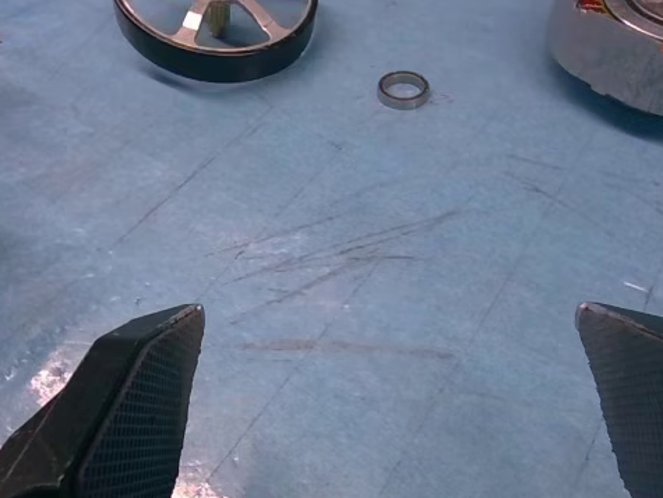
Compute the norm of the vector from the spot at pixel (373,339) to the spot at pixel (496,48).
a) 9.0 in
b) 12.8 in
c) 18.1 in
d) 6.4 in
d
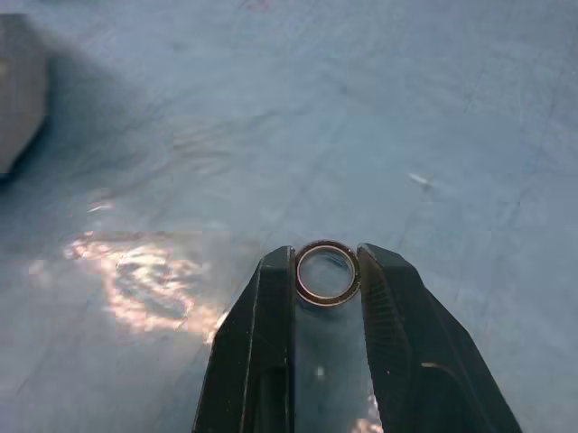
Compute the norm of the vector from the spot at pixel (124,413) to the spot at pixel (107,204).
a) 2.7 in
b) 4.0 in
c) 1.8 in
a
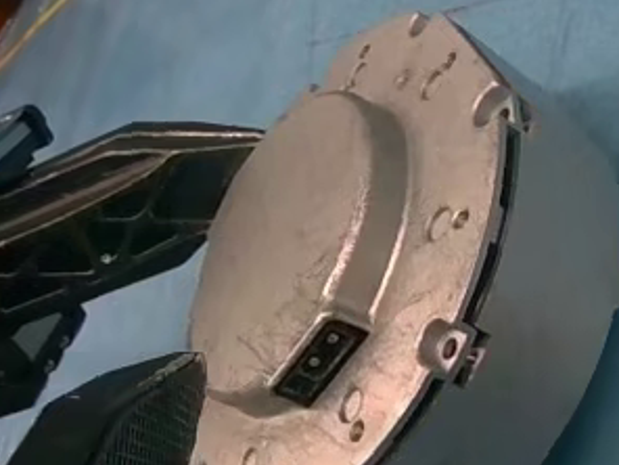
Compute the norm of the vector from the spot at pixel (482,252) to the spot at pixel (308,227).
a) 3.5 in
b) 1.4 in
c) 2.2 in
b
